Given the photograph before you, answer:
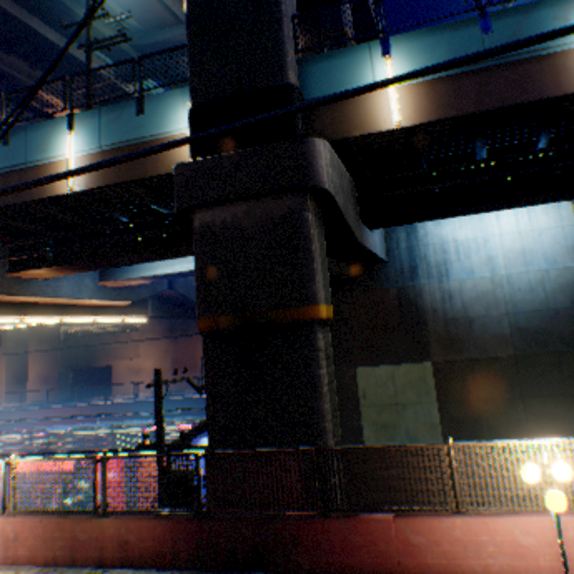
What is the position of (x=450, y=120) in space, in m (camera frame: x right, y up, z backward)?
(4.12, 4.24, -12.86)

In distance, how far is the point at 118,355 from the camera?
64.1 m

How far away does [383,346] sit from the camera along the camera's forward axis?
21701 millimetres

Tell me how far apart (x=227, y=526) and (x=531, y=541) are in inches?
224

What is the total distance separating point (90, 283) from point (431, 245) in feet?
51.8

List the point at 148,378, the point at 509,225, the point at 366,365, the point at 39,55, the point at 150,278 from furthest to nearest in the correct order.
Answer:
the point at 148,378, the point at 39,55, the point at 150,278, the point at 366,365, the point at 509,225

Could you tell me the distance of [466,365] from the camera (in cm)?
2066

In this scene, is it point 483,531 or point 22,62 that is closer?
point 483,531

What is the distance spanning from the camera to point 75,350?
217 feet

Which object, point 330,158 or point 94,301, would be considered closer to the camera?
point 330,158

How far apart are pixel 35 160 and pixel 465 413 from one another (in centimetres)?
1748

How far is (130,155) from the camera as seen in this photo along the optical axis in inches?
98.6

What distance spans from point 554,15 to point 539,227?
9.62m

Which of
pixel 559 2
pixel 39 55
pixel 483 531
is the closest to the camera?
pixel 483 531

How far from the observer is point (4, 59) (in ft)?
110

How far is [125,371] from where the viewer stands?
6338 cm

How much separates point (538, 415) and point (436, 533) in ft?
38.0

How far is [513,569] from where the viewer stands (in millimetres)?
9756

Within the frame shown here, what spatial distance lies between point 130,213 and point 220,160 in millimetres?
6948

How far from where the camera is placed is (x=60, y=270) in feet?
70.4

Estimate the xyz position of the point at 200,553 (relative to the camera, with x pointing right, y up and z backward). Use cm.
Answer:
(-172, -524, -1162)

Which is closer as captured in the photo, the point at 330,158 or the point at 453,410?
the point at 330,158

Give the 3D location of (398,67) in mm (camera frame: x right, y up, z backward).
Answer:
(2903, 5748, -13099)
